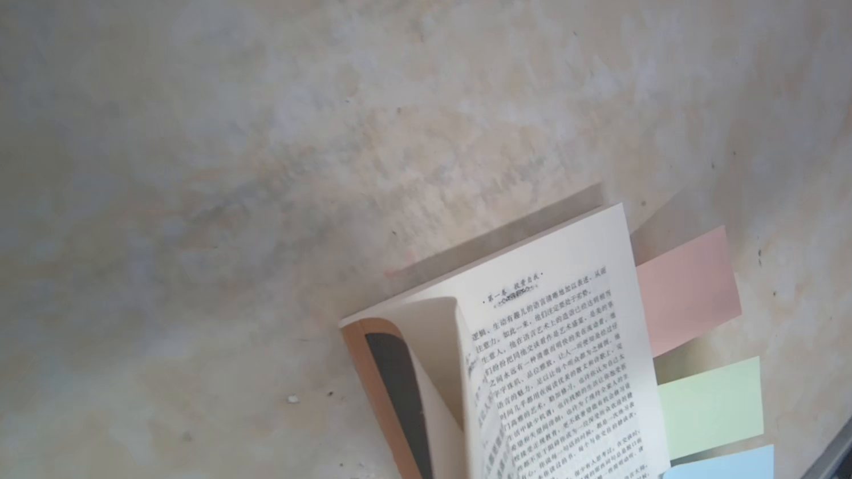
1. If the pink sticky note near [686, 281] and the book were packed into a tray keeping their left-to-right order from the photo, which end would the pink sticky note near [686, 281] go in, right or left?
Right
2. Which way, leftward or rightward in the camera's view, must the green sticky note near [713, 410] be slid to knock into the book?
Leftward
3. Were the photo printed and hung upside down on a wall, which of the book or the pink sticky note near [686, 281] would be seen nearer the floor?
The pink sticky note
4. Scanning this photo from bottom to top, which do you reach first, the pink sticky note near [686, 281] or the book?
The book
